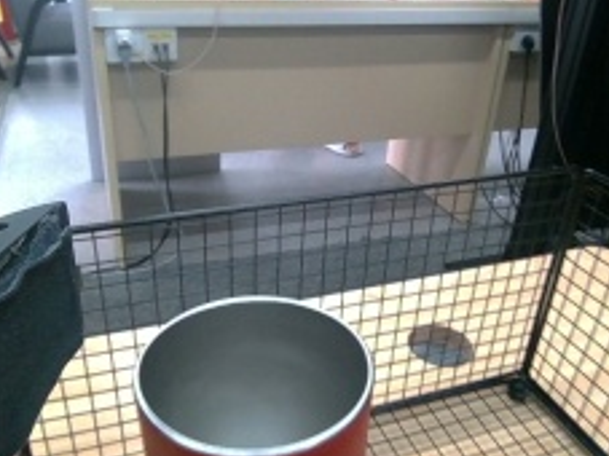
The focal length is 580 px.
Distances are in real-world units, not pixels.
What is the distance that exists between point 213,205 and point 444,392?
1722mm

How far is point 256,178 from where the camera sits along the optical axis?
2265 mm

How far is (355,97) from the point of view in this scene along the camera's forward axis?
1.69 metres

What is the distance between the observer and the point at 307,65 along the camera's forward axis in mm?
1585

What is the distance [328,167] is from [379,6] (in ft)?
2.93

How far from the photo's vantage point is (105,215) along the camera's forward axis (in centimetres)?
190.7

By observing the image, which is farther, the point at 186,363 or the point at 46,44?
the point at 46,44

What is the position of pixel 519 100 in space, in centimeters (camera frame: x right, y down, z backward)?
(69.4, -41.3, -187.8)

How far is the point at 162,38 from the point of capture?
1.40 meters

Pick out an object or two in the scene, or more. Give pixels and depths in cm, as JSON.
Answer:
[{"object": "cup", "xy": [256, 430], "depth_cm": 25.6}]

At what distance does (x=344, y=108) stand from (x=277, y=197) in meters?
0.54

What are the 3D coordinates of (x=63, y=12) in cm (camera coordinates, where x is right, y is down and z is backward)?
(-124.7, -111.6, -296.5)

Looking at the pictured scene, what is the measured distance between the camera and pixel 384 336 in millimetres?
445

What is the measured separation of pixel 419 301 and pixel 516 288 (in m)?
0.10

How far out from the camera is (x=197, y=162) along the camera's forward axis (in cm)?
227.1

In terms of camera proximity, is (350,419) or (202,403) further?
(202,403)

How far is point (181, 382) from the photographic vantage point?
0.777 ft
